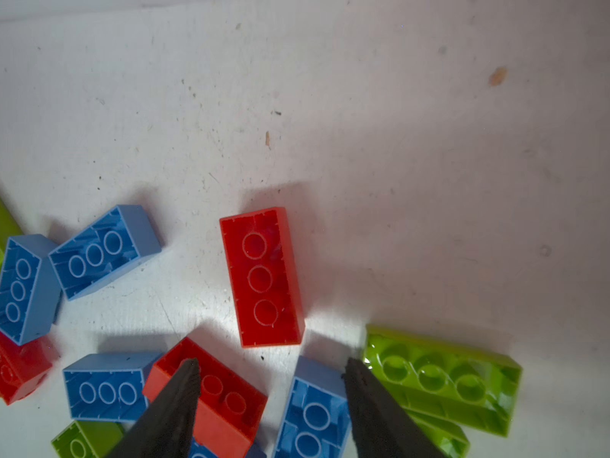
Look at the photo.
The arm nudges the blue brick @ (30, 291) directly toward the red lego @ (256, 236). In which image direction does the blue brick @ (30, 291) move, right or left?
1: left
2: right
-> 2
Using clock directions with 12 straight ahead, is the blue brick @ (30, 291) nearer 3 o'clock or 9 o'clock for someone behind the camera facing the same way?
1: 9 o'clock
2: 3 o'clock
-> 1
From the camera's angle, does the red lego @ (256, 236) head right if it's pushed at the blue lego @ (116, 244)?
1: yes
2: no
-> 2
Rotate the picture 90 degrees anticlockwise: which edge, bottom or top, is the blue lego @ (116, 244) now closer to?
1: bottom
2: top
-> 1
